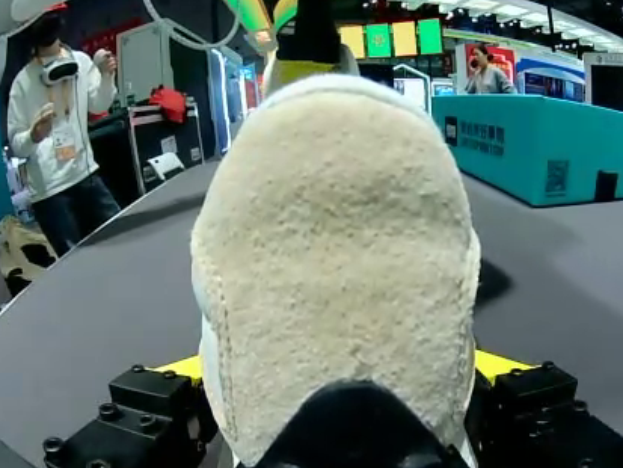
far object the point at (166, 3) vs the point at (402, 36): The point at (402, 36)
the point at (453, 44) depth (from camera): 17.6 feet
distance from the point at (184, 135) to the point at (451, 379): 8.7 feet
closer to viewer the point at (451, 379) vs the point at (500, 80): The point at (451, 379)
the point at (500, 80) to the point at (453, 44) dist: 12.4 feet
